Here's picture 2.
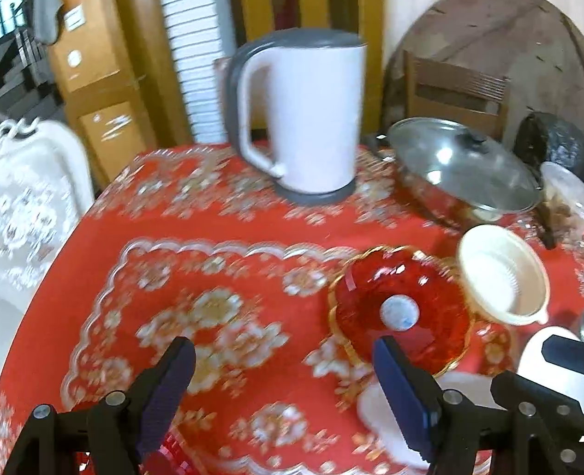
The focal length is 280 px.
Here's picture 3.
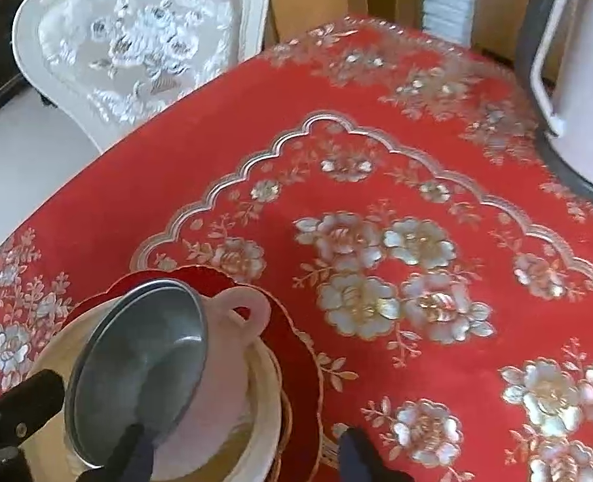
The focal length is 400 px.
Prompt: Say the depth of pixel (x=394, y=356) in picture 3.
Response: ~270 mm

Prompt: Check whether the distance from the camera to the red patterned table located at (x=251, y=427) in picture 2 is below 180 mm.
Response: No

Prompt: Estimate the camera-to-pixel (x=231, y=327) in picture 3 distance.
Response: ~179 mm

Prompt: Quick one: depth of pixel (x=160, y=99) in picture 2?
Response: ~894 mm

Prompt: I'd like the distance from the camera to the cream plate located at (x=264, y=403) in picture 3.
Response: ~176 mm

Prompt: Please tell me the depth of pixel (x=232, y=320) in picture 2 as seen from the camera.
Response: ~306 mm

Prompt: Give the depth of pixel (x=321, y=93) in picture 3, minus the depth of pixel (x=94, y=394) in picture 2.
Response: 236 mm

